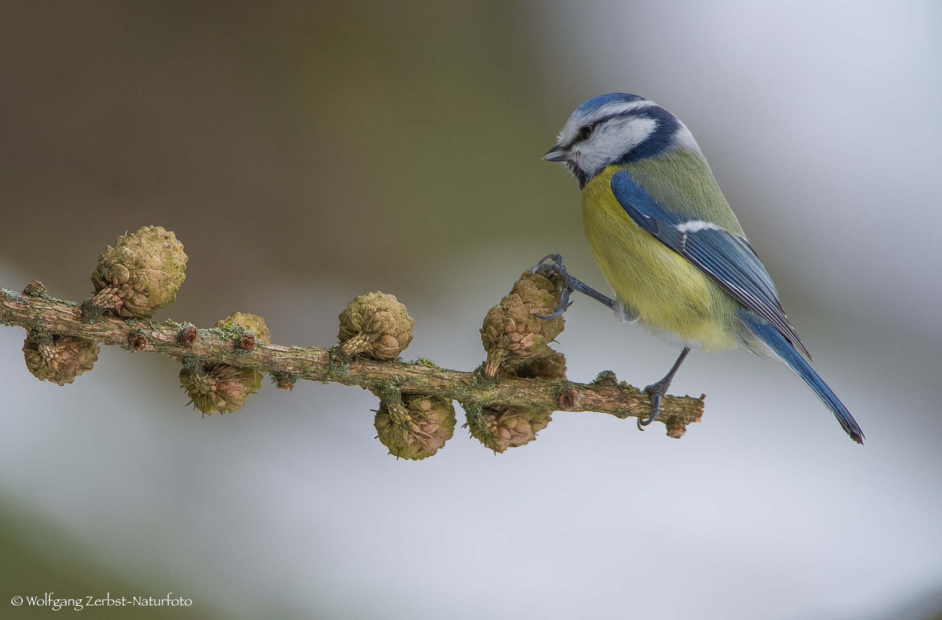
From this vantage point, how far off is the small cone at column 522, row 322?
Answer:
6.8 in.
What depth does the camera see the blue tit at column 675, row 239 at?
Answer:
9.4 in.
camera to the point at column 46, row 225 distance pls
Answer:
12.2 in.
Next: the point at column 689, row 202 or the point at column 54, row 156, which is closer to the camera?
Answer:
The point at column 689, row 202.
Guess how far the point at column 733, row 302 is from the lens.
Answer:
9.4 in.
